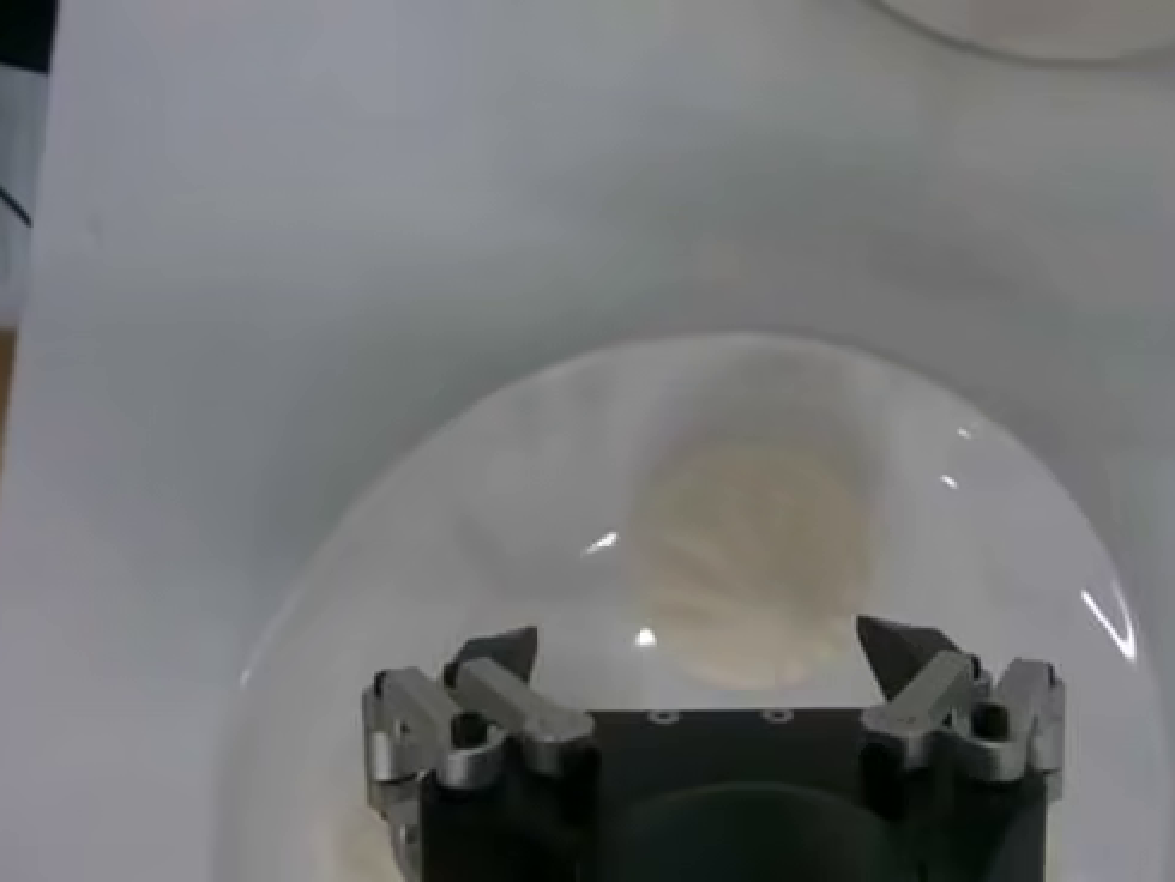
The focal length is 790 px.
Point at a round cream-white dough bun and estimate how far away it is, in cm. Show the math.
Location: (756, 562)
Edges: (709, 445), (795, 682)
Size in pixels = √((795 - 709)² + (682 - 445)²) = 252 px
Actual size ≈ 8.8 cm
Distance from the camera = focal length · actual size / size in pixels = 790 · 8.8 / 252 = 27.6 cm
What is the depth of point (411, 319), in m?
0.25
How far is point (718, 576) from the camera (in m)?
0.27
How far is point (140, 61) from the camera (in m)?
0.24
